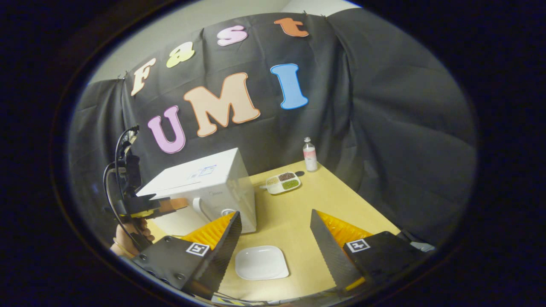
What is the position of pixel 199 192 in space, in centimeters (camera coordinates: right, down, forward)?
(-18.3, 10.1, 29.1)

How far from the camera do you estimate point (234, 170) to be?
392mm

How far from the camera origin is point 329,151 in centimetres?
80.0

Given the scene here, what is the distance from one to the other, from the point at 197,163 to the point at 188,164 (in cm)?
5.5

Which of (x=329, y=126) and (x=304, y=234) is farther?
(x=329, y=126)

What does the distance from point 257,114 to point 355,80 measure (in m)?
0.645

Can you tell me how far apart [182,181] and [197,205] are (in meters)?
0.114

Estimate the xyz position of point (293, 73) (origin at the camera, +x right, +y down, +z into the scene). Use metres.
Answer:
(0.104, -0.510, 0.597)

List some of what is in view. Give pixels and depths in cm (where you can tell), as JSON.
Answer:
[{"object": "microwave", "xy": [204, 183], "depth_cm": 29.9}, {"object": "small bottle", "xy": [309, 154], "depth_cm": 61.7}, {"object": "divided food tray", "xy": [283, 182], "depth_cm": 62.8}, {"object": "white plate", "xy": [261, 262]}, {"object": "bare wooden table", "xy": [298, 204], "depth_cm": 47.2}]

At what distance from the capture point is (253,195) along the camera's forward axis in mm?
555

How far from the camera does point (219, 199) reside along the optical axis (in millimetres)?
304

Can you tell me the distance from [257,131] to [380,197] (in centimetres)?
90.2

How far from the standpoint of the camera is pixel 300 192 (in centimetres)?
53.7

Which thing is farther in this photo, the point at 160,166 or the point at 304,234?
the point at 160,166

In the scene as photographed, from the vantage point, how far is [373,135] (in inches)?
24.10

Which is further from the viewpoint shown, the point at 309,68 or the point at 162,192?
the point at 309,68

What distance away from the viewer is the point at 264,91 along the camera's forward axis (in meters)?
0.621

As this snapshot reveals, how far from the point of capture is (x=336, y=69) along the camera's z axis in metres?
0.604
